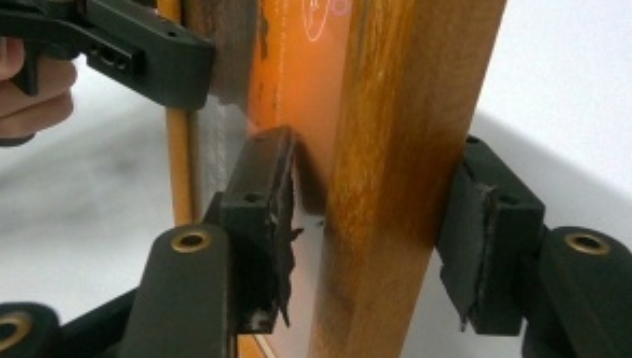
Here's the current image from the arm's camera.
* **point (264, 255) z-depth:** 73 millimeters
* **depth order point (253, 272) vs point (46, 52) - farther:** point (46, 52)
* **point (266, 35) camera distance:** 96 millimeters
